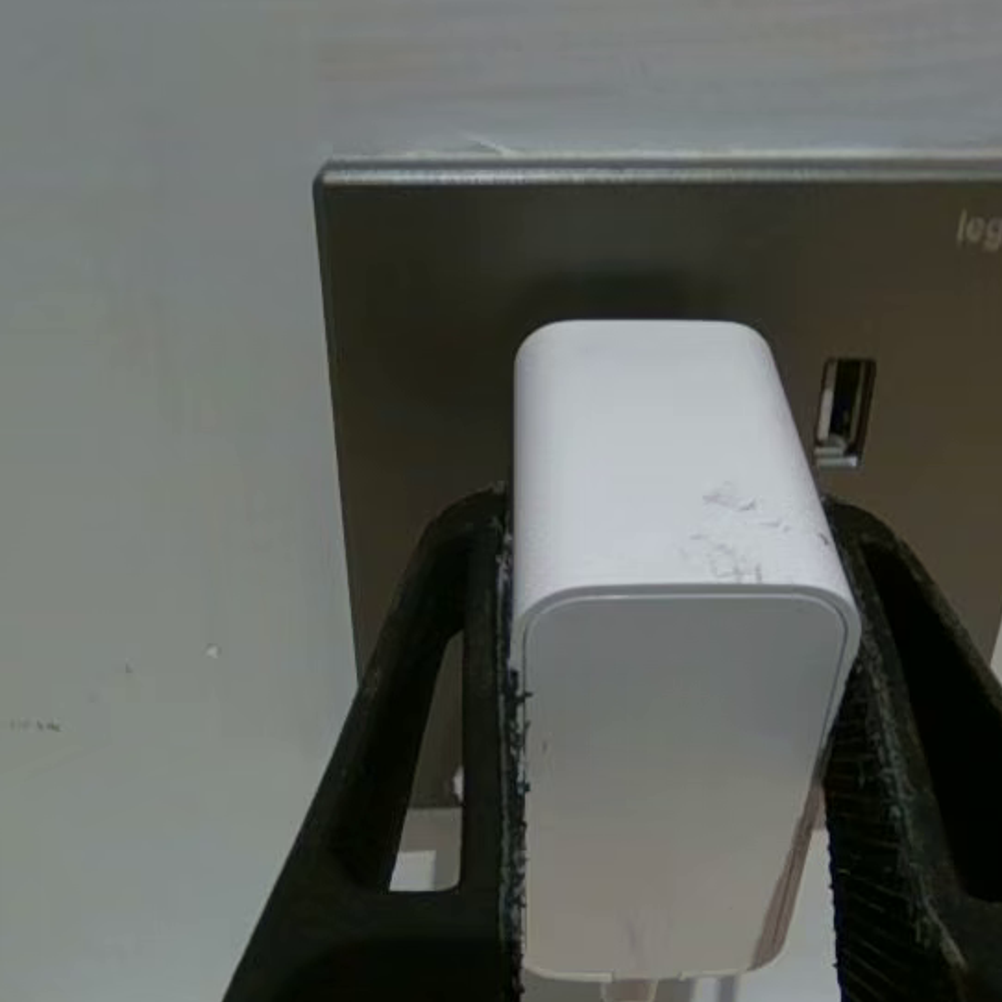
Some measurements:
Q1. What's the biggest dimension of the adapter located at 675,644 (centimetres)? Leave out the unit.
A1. 7.6

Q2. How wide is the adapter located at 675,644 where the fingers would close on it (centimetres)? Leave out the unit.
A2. 3.2

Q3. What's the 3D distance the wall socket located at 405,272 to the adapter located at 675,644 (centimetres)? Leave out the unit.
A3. 5.6

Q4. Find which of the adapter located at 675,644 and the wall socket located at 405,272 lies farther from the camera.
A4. wall socket

